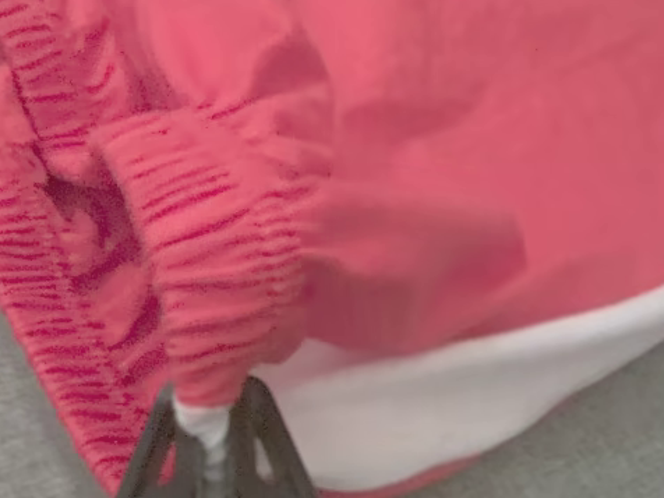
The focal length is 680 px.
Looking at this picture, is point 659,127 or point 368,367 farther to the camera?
point 659,127

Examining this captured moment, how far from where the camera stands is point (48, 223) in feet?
0.433

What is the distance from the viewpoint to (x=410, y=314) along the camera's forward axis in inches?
4.87

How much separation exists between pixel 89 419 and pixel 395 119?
0.115m

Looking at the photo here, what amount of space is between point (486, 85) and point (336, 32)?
4.7cm

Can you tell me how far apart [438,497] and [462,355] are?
0.092ft

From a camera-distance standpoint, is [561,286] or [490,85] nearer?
[561,286]

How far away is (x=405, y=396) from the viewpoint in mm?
128

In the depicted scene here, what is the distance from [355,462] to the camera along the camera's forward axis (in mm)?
120

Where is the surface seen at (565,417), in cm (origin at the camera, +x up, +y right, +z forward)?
(-3.7, 5.0, 15.3)

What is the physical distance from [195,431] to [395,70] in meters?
0.140

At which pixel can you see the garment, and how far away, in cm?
(380,129), 18.6 cm

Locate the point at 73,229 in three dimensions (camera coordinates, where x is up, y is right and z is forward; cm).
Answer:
(0.4, -5.3, 13.6)

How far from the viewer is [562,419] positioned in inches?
6.01

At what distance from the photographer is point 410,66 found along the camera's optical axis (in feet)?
0.674

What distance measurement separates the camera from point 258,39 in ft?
0.461

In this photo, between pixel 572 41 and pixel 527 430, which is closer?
pixel 527 430

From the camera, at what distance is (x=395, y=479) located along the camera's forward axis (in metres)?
0.124
